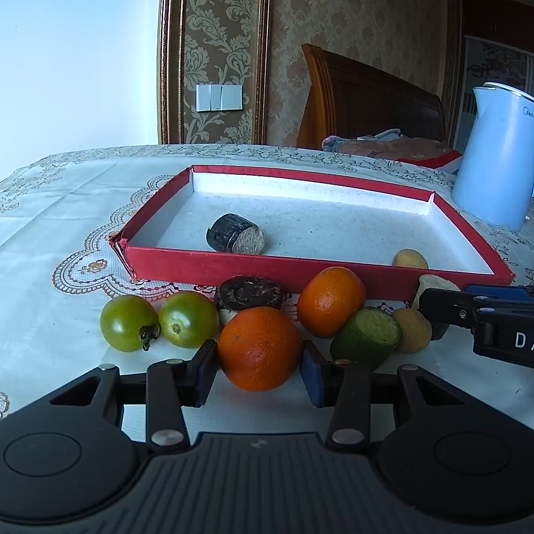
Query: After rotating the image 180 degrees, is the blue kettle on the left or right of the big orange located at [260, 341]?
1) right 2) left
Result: 2
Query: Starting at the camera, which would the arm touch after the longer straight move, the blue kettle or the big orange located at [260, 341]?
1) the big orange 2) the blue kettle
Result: 2
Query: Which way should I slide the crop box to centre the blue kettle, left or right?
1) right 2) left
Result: 1
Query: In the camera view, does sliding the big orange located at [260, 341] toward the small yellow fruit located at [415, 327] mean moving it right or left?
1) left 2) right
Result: 2
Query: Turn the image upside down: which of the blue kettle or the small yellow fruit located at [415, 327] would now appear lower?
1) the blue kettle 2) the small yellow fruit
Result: 1
